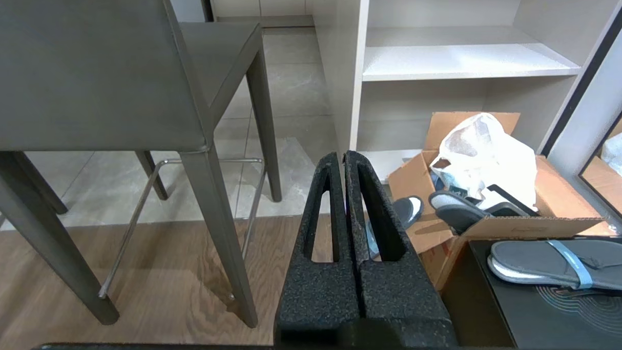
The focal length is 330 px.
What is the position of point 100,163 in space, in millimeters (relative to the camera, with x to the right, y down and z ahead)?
(-771, -43, 1224)

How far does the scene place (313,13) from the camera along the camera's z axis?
213.8 centimetres

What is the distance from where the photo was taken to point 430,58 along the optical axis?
80.1 cm

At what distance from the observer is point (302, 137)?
1.319 metres

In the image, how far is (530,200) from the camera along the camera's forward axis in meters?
0.743

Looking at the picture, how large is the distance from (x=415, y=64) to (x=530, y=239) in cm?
45.6

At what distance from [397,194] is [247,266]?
1.452ft

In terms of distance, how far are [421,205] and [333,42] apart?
68.3 cm

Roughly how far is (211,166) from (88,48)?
0.192m

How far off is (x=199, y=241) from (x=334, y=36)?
0.780 meters

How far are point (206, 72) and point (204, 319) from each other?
1.886ft

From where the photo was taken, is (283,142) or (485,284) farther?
(283,142)

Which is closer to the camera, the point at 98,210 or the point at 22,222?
the point at 22,222

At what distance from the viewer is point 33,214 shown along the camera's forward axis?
0.546m

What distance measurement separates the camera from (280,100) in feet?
5.074

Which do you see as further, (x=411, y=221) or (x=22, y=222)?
(x=411, y=221)

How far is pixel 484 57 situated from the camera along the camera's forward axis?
80.3cm

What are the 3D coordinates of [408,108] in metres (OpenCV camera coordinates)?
(0.348, -0.236, 1.167)

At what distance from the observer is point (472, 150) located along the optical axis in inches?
31.57

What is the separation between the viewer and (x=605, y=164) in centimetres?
73.0

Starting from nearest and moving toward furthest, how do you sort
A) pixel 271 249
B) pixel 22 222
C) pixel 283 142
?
pixel 22 222
pixel 271 249
pixel 283 142

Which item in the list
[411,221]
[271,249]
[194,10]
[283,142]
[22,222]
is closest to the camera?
[22,222]

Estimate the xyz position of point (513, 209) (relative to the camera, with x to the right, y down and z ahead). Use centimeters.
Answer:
(41.1, 7.0, 65.3)
